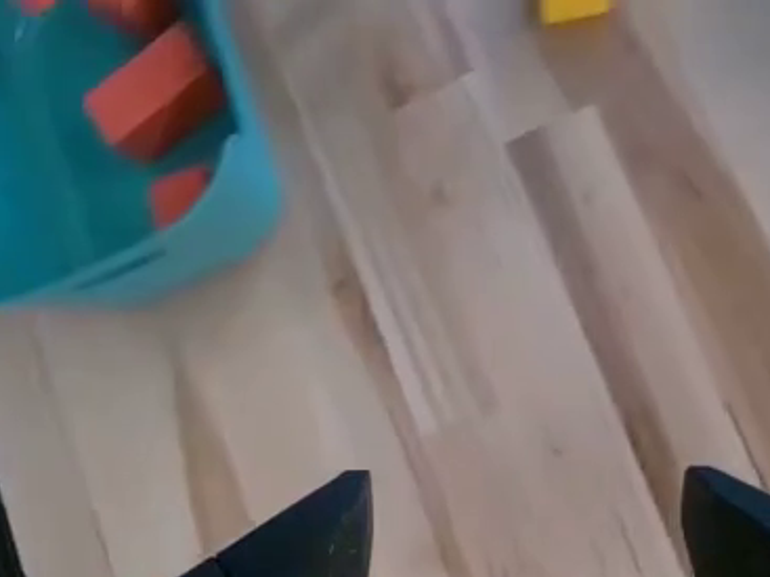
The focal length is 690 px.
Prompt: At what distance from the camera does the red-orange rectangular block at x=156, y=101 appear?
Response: 0.311 metres.

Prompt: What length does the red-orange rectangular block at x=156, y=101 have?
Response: 0.062 metres.

